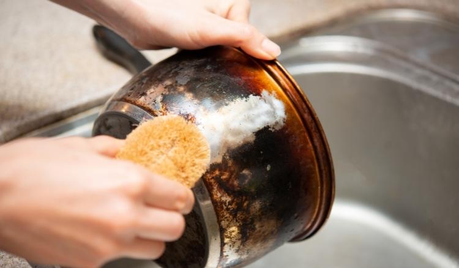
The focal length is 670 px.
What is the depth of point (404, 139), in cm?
75.7
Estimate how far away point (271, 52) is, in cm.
53.9
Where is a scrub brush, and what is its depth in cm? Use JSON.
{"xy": [169, 149], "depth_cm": 45.6}
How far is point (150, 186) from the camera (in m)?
0.415
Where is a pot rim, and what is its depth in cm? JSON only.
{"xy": [315, 142], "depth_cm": 52.1}
